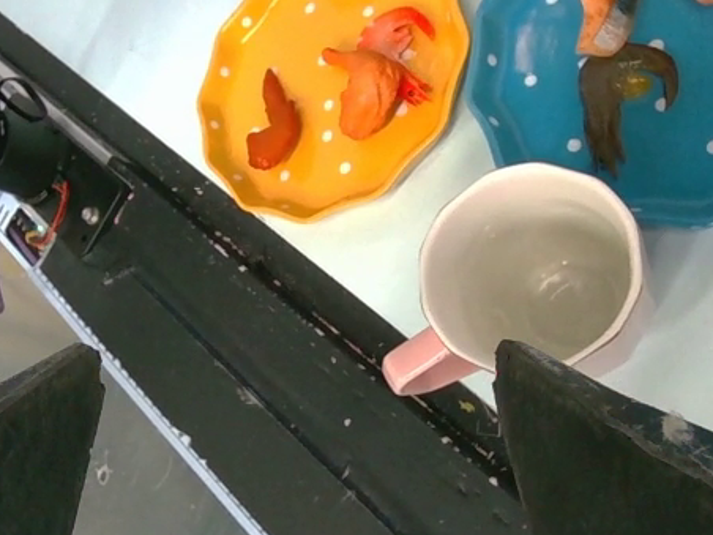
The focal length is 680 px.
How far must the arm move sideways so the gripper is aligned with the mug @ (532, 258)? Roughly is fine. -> 11 centimetres to the right
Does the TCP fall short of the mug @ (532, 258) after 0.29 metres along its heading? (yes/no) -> no
